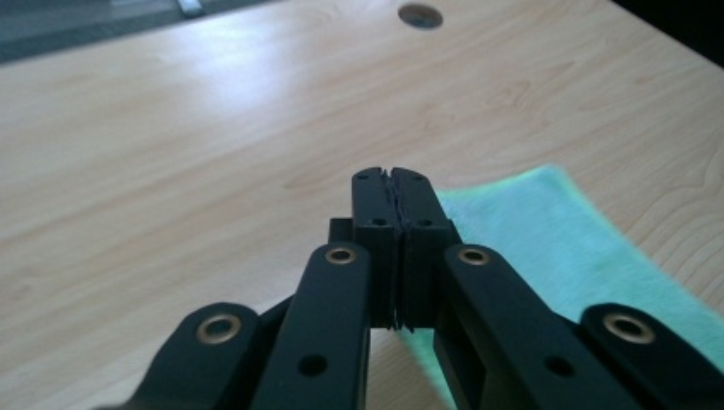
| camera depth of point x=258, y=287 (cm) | 21.7 |
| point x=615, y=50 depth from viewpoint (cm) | 39.9 |
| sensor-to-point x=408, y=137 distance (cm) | 29.5 |
